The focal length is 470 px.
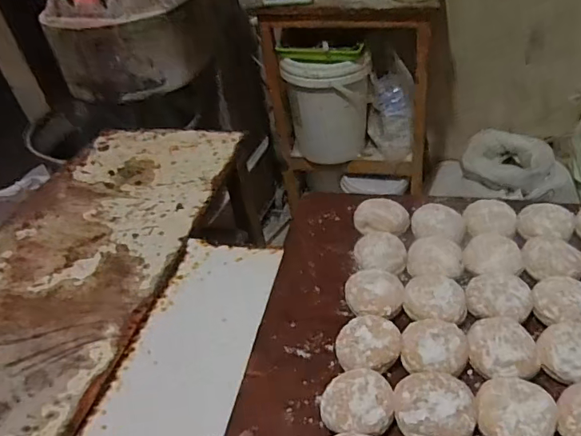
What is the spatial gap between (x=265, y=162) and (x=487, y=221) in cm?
141.3

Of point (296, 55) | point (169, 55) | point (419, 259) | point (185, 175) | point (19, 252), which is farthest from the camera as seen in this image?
point (296, 55)

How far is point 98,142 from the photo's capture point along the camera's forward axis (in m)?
1.214

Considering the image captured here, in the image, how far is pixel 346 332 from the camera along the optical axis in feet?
2.008

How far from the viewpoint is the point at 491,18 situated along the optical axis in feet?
5.472

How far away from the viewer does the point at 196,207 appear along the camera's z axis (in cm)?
95.4

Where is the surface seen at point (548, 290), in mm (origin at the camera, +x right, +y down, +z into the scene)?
(350, 98, 603)

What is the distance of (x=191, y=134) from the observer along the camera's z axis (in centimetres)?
119.2

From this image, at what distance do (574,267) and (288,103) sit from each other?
4.165 feet

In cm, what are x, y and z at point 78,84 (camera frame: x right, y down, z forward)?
(-59.9, -37.8, 145.0)

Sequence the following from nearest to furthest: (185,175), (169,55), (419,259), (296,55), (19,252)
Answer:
(419,259), (19,252), (185,175), (169,55), (296,55)

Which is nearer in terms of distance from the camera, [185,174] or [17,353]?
[17,353]

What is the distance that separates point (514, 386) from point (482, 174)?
1243mm

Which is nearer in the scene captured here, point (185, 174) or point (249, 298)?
point (249, 298)

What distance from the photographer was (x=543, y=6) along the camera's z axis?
1.598m

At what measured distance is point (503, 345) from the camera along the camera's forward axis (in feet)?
1.837

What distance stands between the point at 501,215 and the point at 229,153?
0.601 metres

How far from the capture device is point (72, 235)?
0.937 meters

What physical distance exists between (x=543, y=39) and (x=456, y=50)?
30.4cm

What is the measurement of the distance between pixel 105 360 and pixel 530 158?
64.43 inches

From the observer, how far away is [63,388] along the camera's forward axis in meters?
0.681

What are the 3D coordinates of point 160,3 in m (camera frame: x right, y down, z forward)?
(-0.350, -0.584, 1.377)

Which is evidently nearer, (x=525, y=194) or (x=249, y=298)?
(x=249, y=298)
